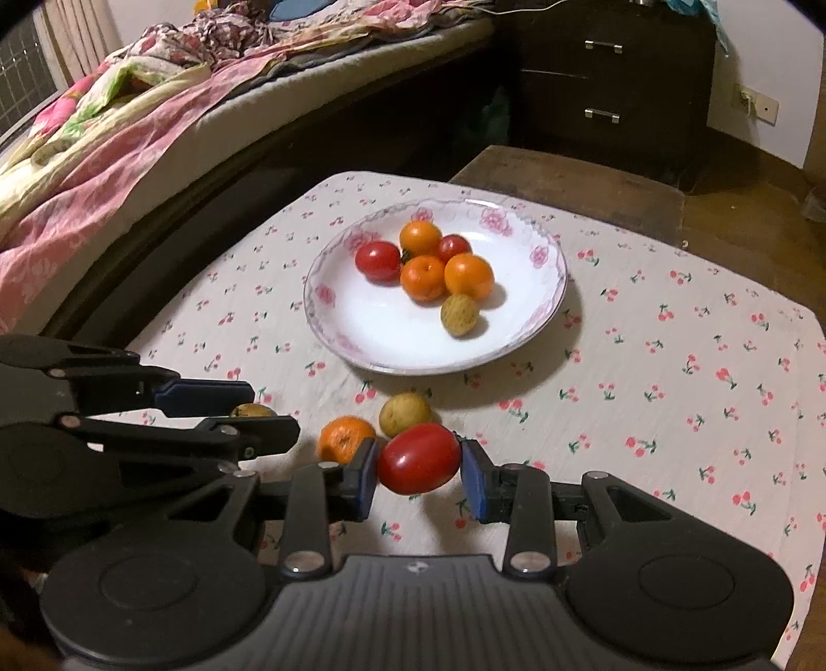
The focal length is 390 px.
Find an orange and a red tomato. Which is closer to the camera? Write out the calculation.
Orange: pixel (469, 273), depth ≈ 25.3 cm
Red tomato: pixel (423, 457), depth ≈ 13.5 cm
Depths: 13.5 < 25.3
Closer: red tomato
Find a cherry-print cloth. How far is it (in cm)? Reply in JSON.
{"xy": [675, 376], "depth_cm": 21.3}
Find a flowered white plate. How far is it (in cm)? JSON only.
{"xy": [374, 327], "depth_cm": 27.3}
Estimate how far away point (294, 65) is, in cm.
39.4
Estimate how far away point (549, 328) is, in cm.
25.6
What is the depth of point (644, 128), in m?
0.722
